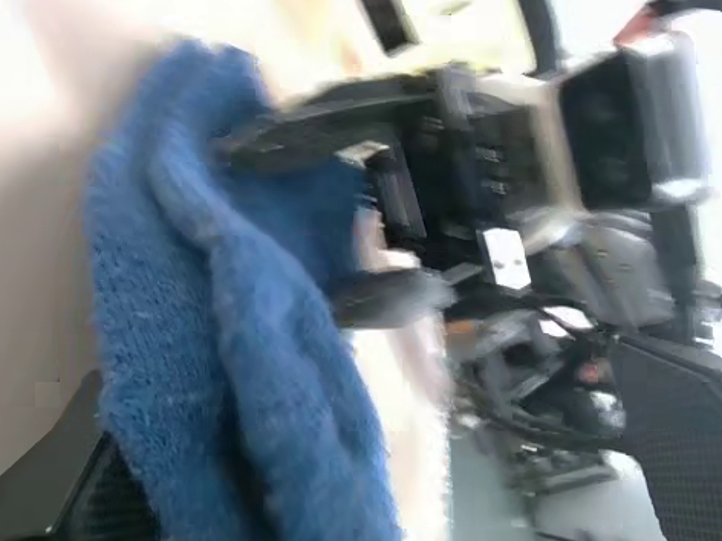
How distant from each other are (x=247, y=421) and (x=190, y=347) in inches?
0.55

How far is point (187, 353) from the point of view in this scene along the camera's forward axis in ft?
0.246

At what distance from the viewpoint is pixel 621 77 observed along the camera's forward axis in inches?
6.10

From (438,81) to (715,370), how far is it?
0.129 metres

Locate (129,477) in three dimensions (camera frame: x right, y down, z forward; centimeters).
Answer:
(-2.6, 2.3, 6.5)

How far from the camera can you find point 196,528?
0.065 metres

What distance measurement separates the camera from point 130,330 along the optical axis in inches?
2.96

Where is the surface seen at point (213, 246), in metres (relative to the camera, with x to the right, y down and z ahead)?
(-0.021, -0.003, 0.084)

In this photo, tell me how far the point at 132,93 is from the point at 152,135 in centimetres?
2.9

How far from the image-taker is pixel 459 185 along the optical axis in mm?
184

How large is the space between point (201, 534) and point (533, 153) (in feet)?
0.498

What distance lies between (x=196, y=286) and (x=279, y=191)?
0.295 feet

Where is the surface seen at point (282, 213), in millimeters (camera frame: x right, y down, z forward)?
(-22, -16, 171)

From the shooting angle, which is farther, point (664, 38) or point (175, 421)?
point (664, 38)

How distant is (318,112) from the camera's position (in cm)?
16.4

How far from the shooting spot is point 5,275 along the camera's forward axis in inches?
3.56

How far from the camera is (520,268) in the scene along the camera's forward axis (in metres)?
0.191

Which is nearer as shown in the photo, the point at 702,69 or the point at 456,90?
the point at 702,69

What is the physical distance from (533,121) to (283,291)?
12.6 cm

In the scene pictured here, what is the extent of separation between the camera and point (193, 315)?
0.080 meters

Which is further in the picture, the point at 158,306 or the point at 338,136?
the point at 338,136

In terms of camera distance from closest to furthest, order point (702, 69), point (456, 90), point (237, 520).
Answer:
point (237, 520), point (702, 69), point (456, 90)

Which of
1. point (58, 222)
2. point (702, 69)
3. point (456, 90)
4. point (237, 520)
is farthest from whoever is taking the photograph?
point (456, 90)
